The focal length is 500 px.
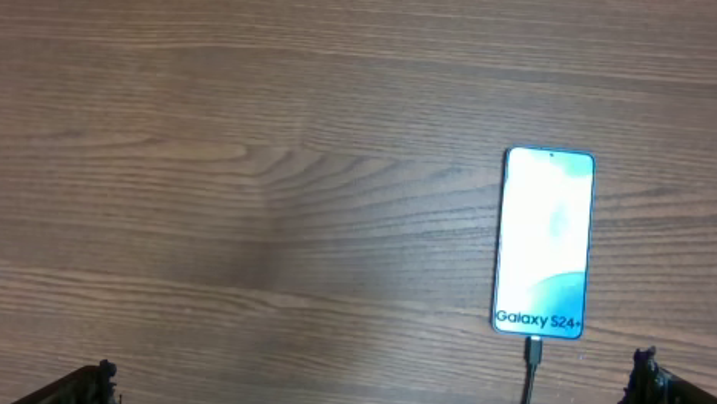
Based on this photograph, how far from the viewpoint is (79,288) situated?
42.3 cm

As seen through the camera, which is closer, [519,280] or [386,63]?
[519,280]

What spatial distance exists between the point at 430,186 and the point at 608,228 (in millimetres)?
157

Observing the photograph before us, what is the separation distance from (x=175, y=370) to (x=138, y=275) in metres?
0.087

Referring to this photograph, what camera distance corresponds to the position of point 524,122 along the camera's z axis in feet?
1.435

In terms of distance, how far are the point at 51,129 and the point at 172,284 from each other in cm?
17.6

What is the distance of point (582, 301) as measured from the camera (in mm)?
412

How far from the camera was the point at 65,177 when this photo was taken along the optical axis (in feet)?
1.422

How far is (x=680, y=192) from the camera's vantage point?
16.93 inches

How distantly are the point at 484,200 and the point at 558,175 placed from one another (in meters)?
0.064

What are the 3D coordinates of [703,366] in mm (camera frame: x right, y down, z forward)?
(292, 139, 414)

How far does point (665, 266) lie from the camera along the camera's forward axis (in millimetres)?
423

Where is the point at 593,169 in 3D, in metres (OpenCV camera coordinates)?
(0.199, -0.027, 0.424)

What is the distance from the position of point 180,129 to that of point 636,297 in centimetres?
41.8

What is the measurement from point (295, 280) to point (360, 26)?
23.0cm

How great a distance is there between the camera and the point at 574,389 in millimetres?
413

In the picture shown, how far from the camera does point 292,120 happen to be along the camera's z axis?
0.438m

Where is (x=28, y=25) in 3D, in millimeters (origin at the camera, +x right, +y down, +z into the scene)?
(-298, -159, 449)

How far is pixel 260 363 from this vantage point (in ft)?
1.364

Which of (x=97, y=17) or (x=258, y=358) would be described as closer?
(x=258, y=358)

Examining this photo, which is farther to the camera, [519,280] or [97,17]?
[97,17]
